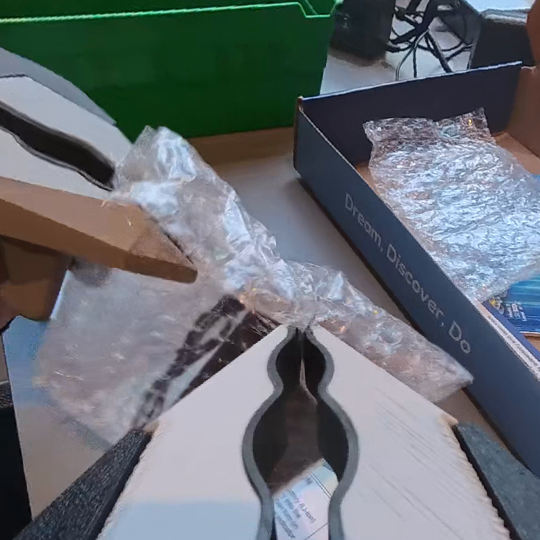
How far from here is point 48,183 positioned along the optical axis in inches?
6.25

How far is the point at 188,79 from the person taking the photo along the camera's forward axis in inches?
18.29

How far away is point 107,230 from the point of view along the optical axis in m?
0.158

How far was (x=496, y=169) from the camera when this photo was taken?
418 millimetres

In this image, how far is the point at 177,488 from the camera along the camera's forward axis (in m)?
0.078

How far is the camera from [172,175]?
0.549 ft

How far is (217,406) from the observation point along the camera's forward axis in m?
0.099
